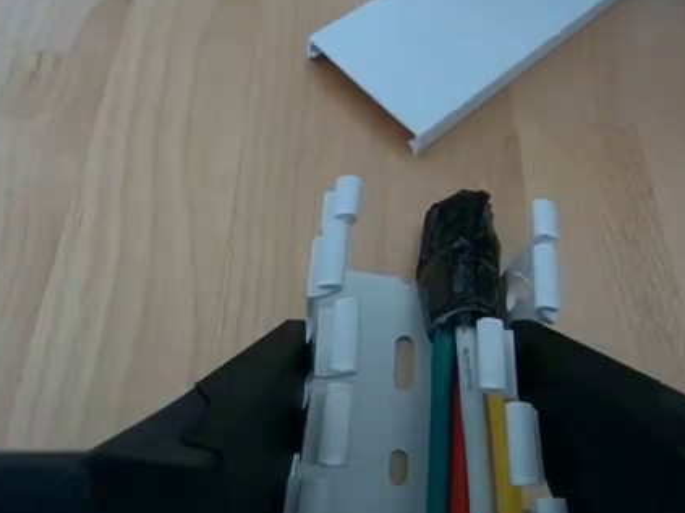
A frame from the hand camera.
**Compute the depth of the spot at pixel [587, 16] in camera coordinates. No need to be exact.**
18 cm

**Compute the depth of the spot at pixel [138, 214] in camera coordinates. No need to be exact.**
14 cm

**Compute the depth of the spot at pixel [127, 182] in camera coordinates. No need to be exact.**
14 cm

